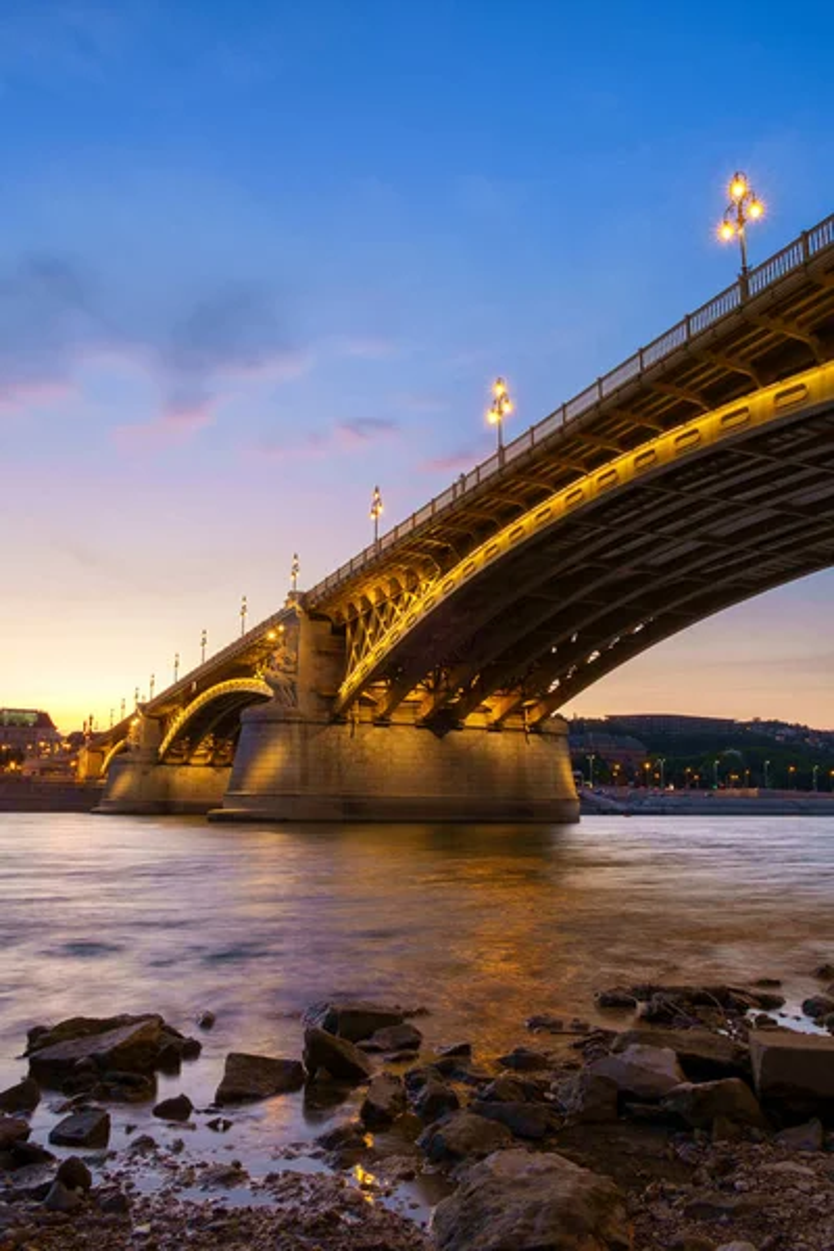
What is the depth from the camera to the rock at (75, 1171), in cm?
385.9
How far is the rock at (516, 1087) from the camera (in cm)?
501.6
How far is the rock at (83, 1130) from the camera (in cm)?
448.8
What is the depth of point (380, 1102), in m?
4.934
